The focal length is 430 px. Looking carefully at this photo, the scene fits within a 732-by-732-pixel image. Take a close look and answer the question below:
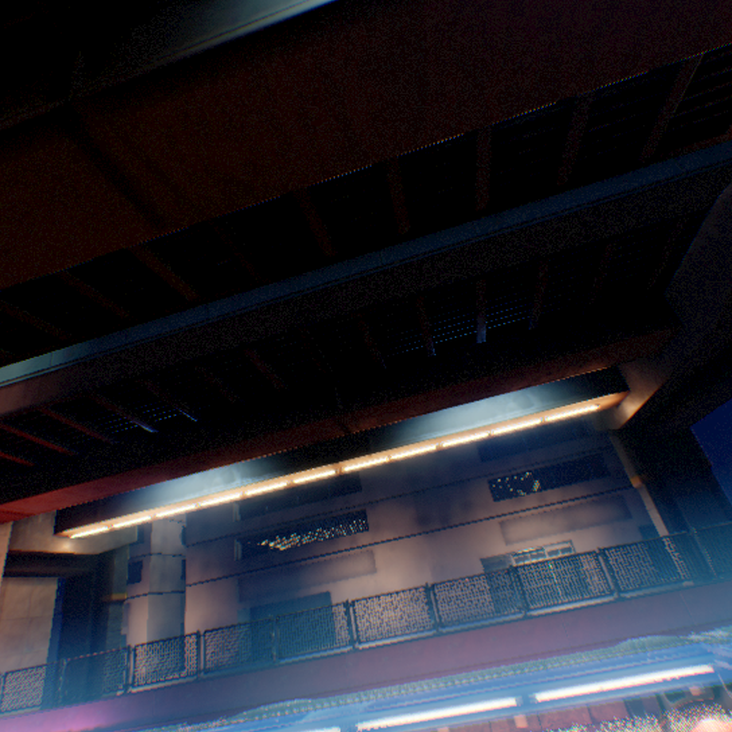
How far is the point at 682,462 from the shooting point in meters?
20.5

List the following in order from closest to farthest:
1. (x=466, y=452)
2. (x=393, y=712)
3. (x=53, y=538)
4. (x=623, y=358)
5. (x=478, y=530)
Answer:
(x=393, y=712)
(x=623, y=358)
(x=53, y=538)
(x=478, y=530)
(x=466, y=452)

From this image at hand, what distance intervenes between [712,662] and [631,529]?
1148 inches

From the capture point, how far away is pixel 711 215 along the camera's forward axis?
11011 mm

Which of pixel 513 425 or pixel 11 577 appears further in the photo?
pixel 11 577

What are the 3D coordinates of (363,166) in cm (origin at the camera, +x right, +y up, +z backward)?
(-3, 294, -630)

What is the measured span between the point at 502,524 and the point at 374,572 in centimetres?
1007

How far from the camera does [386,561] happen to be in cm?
3226

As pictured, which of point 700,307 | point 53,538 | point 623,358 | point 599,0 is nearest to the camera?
point 599,0

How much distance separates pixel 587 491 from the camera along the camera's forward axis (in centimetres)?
3129

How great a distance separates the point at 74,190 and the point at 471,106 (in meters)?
5.51

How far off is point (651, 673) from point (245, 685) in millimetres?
11464

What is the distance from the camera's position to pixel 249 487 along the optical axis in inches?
814

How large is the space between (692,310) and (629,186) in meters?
4.16

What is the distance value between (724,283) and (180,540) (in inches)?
1719

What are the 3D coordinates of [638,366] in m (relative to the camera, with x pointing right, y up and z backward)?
(10.53, -0.02, -16.81)

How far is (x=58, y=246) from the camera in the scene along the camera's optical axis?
6.51m

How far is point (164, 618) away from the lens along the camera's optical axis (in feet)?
117

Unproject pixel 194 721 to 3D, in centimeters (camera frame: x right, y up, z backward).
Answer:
(-354, -734, -894)

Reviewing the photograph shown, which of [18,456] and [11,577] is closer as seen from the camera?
[18,456]

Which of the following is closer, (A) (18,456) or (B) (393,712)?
(B) (393,712)

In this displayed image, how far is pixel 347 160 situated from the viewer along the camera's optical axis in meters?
6.17

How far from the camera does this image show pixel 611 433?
22685mm
